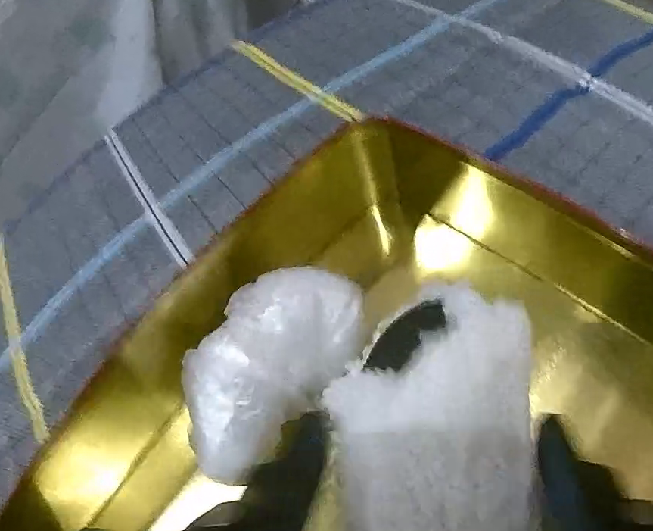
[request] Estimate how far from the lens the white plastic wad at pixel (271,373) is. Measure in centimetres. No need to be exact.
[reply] 13
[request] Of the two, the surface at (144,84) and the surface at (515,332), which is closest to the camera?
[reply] surface at (515,332)
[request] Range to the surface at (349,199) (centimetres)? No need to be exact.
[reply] 17
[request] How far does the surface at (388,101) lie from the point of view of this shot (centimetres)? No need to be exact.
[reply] 24
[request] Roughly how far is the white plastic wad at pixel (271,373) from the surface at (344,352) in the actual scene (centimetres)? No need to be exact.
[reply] 2
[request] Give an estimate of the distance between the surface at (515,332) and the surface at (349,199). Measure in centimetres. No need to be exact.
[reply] 9
